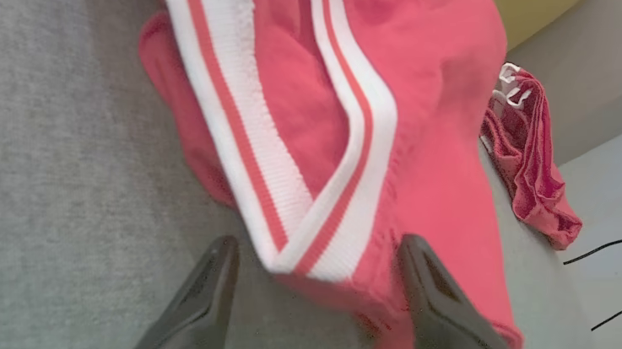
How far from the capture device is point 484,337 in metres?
0.073

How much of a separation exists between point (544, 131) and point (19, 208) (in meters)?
0.388

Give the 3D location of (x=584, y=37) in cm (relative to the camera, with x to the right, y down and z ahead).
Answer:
(47.8, -24.0, 72.9)

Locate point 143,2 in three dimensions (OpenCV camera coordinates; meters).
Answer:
(-0.053, -0.055, 0.136)

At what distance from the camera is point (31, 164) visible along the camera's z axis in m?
0.087

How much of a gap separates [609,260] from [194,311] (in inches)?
36.77

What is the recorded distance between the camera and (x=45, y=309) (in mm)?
77

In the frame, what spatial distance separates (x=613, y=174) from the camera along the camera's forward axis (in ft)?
2.567

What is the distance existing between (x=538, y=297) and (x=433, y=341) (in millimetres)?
291

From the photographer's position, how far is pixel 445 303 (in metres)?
0.082

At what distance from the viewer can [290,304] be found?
0.123 meters

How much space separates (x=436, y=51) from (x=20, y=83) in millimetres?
116

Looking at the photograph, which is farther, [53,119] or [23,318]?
[53,119]

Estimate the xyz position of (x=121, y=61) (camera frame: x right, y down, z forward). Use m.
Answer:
(-0.053, -0.031, 0.118)

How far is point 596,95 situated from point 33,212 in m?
0.835

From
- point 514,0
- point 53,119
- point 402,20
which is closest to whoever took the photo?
point 53,119

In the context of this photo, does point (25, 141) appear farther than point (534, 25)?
No

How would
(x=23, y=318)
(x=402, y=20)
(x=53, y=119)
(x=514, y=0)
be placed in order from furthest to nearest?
(x=514, y=0)
(x=402, y=20)
(x=53, y=119)
(x=23, y=318)

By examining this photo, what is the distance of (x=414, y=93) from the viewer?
12.3cm

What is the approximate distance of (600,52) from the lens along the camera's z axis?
27.85 inches

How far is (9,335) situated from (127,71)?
0.244 feet

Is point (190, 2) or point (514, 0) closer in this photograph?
point (190, 2)

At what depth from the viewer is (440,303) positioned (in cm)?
8.2
